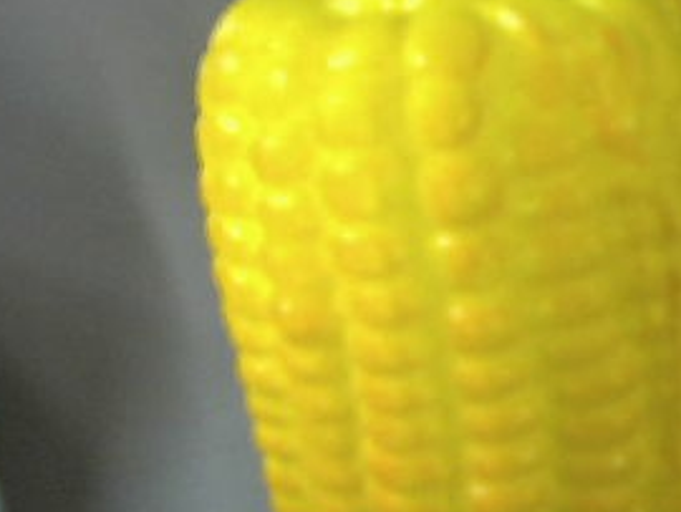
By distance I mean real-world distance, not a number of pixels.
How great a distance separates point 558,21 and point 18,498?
0.30 meters

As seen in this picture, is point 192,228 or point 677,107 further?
point 192,228

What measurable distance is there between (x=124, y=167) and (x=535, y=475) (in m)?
0.26

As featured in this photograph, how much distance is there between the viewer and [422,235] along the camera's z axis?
0.10m

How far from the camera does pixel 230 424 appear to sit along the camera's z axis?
0.35 meters

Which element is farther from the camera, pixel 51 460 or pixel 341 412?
pixel 51 460

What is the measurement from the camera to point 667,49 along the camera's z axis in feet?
0.33

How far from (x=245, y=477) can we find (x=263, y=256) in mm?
259

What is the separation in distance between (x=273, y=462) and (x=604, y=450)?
0.03 meters

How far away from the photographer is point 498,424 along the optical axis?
0.10 m

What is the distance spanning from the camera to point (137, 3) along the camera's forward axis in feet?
1.12

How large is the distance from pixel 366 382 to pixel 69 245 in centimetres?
25.9

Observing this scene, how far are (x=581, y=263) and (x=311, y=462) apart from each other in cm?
3.3

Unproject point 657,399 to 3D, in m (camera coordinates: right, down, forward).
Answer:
(0.029, 0.013, 0.109)

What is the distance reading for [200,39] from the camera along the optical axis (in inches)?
13.42

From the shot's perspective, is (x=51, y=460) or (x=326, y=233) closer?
(x=326, y=233)

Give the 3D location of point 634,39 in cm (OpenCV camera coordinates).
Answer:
(2.5, -1.9, 9.9)

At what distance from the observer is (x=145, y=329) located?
353 mm

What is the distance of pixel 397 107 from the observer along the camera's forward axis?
0.10m

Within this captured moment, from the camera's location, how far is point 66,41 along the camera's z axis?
0.34m

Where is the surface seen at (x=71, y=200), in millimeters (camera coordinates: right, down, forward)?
(-79, -17, 349)
